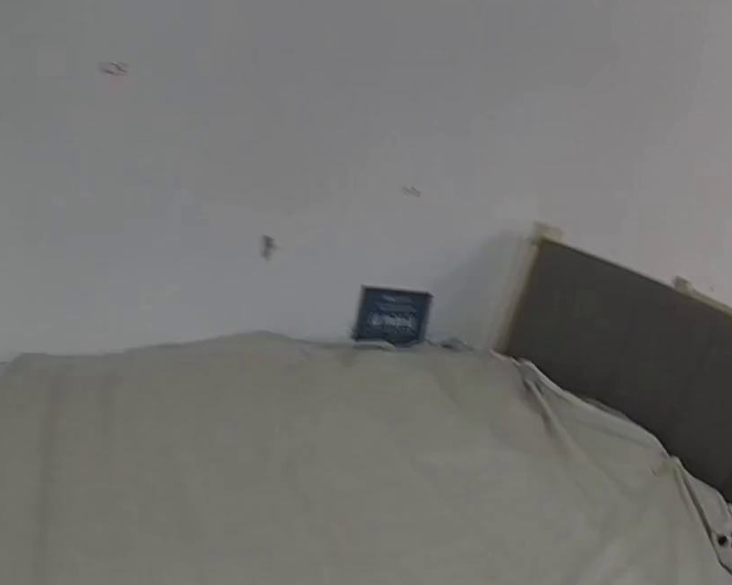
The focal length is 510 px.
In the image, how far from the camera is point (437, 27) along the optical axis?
0.966 m

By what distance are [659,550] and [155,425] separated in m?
0.653

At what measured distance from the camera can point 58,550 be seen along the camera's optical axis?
36.3cm

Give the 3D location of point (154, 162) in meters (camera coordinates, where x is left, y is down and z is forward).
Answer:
(0.360, -0.236, 0.831)

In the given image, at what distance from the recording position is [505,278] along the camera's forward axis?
1.243m

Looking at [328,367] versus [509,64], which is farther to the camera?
[509,64]

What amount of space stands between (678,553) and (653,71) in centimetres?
129.9

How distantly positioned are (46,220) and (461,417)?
0.765m

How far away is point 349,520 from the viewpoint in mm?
478

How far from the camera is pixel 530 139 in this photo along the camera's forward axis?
1.147m

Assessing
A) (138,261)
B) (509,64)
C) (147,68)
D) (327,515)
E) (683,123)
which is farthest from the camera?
(683,123)

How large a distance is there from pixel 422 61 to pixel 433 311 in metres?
0.557

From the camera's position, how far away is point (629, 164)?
4.305 ft

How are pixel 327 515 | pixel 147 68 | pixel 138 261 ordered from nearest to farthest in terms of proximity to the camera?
pixel 327 515
pixel 147 68
pixel 138 261

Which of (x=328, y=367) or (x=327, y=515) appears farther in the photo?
(x=328, y=367)

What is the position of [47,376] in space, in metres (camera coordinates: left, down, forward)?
(0.479, 0.088, 0.675)

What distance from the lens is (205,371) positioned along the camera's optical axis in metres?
0.773

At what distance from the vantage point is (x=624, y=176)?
51.86 inches

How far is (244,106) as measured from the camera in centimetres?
87.1

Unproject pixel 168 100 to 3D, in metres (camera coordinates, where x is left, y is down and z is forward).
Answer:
(0.335, -0.339, 0.811)

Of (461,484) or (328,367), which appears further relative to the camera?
(328,367)

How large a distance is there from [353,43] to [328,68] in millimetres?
68

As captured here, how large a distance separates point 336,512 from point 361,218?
2.172ft
